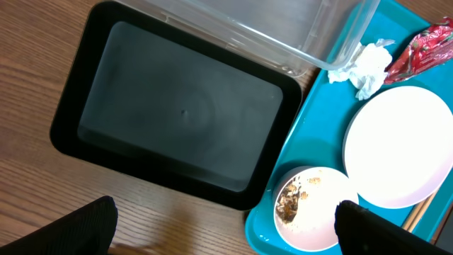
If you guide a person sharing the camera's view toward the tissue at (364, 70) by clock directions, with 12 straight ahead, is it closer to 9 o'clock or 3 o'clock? 3 o'clock
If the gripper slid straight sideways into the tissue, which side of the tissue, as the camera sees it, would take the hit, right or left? left
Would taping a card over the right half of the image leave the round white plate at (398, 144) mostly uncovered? no
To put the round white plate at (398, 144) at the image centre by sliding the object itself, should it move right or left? left
